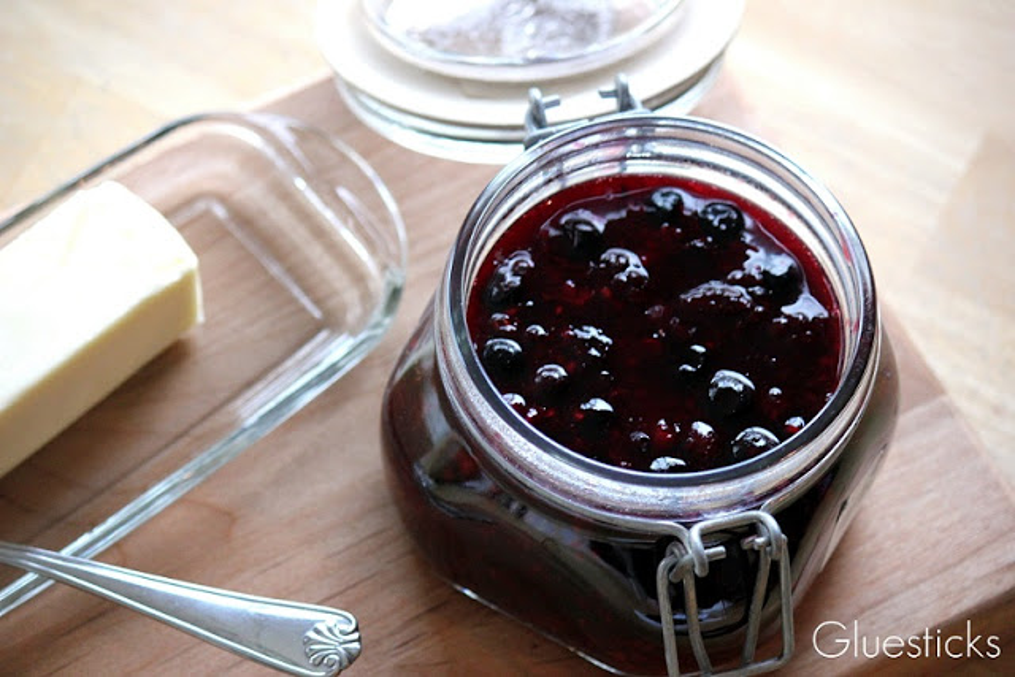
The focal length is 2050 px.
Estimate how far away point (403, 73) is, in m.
0.580
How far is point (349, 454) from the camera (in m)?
0.541
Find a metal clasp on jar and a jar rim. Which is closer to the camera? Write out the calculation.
Metal clasp on jar: at (546, 103), depth ≈ 52.7 cm
Jar rim: at (639, 481), depth ≈ 43.6 cm
Comparison: 43.6 < 52.7
Closer: jar rim
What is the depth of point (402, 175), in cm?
59.2
